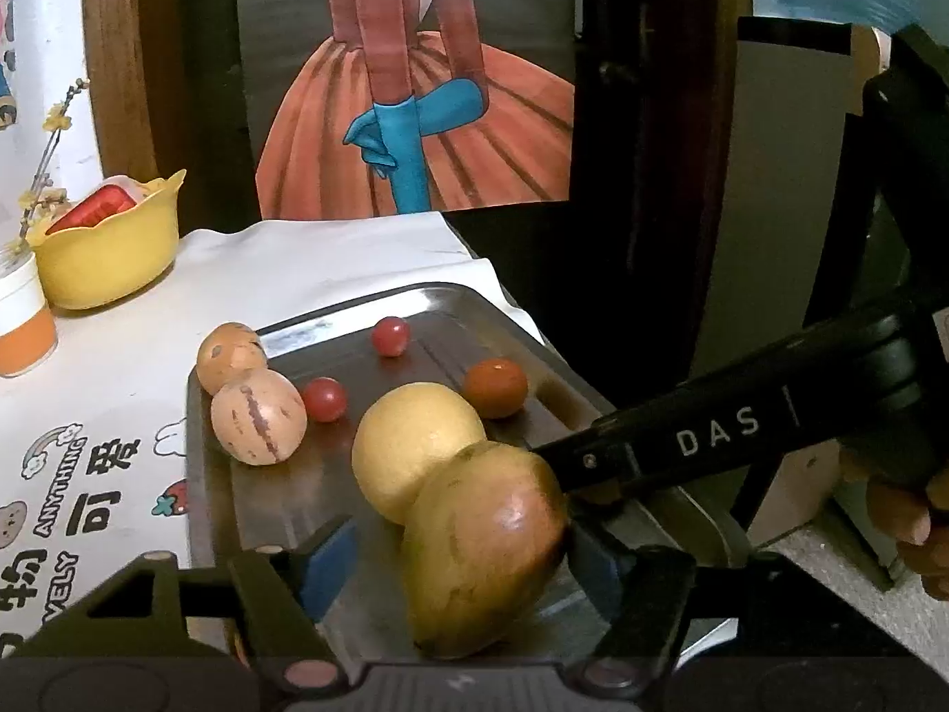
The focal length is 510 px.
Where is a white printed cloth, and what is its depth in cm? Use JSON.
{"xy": [113, 365], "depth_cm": 34.5}
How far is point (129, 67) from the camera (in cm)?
43.2
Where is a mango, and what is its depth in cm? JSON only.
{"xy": [485, 551], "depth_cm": 12.8}
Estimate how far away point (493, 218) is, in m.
0.95
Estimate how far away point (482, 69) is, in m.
0.77
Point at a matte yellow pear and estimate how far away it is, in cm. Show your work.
Pixel: (413, 441)
Edges: (361, 492), (458, 392)
Apparent span = sqrt((458 - 361)^2 + (492 - 392)^2) = 139 px
Real span: about 5.6 cm
Distance = focal length * real span / apparent span = 510 * 5.6 / 139 = 20.5 cm
